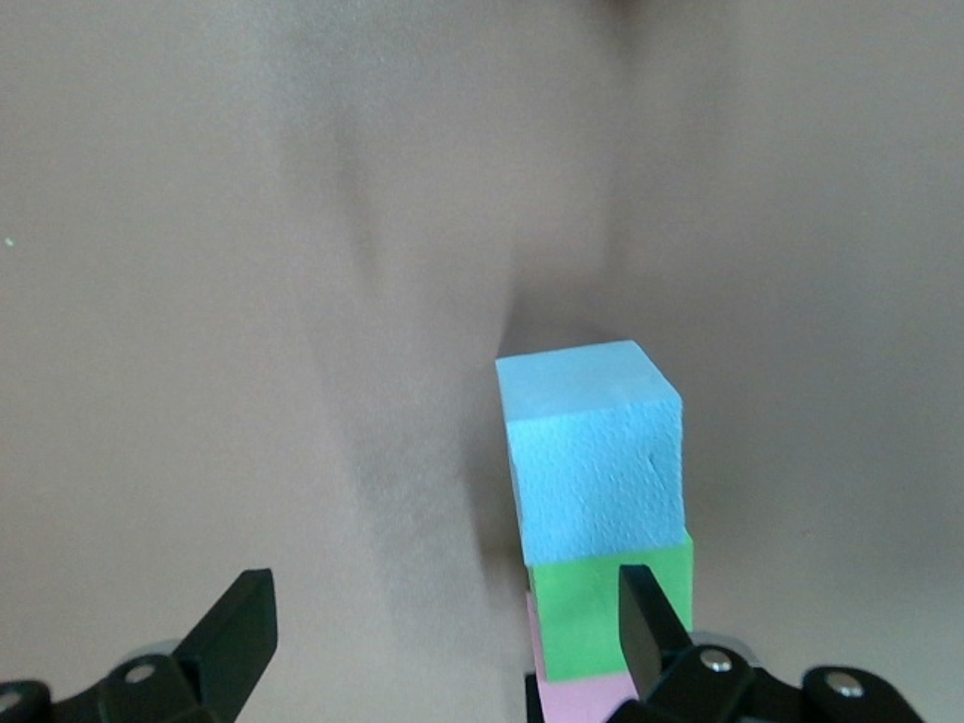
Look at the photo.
(1) Which way, up or down in its own camera frame, should the end effector shift to point directly at the green block located at (603, 603)?
Solution: down
(2) Given the gripper's current pointing direction, how far ahead of the fingertips is the green block located at (603, 603), in inches?
Solution: around 1.0 inches
(3) Which way and how far, on each of its three axes, should the hand travel to reach the light blue block located at (592, 451), in inches?
Solution: right: 1.7 inches, up: 1.3 inches, forward: 0.5 inches
(4) Left of the end effector or right of it, where's the green block located at (603, 603)?
Solution: right
